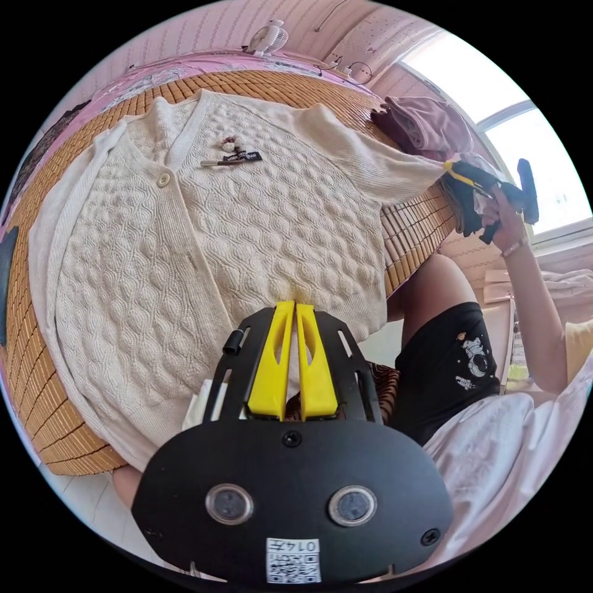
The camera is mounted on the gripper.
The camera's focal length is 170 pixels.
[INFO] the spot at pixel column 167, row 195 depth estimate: 6 inches.
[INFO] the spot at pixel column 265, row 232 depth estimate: 7 inches.
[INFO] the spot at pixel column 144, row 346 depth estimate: 5 inches.
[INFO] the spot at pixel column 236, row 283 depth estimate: 6 inches.
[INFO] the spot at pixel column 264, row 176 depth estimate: 7 inches.
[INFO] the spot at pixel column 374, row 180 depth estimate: 10 inches.
